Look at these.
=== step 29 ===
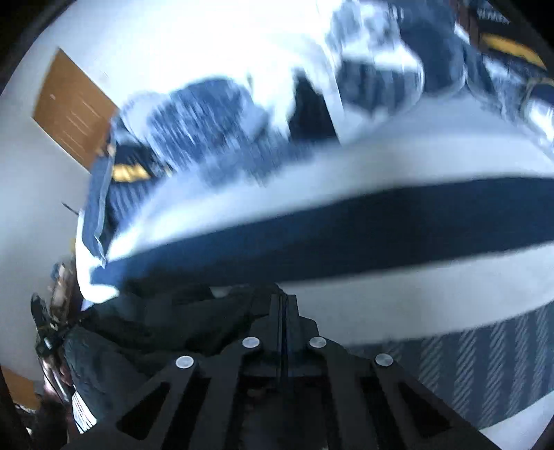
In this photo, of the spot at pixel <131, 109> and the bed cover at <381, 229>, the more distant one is the spot at pixel <131, 109>.
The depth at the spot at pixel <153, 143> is 47 centimeters.
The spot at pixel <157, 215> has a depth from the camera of 46 centimeters.
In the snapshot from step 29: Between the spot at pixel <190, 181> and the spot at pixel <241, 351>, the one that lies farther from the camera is the spot at pixel <190, 181>.
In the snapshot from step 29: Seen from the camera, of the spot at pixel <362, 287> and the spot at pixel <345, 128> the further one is the spot at pixel <345, 128>.
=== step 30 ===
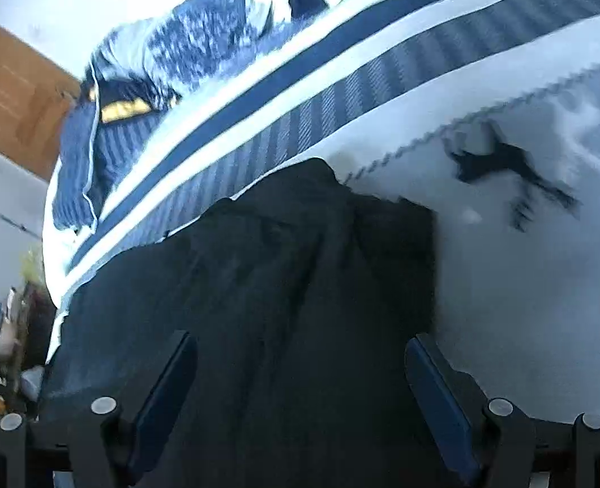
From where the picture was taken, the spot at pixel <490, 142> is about 23 centimeters away.
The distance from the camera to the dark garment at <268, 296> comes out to 20 centimeters.
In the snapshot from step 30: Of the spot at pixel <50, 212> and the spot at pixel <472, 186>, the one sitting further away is the spot at pixel <50, 212>.
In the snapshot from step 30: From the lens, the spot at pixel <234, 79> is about 66 centimeters away.
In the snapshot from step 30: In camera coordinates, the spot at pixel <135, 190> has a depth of 77 centimeters.
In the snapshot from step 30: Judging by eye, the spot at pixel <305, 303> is 19 centimeters from the camera.
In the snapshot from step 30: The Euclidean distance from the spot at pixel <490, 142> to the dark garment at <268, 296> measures 20 centimeters.
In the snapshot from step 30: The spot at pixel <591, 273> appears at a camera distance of 15 centimeters.
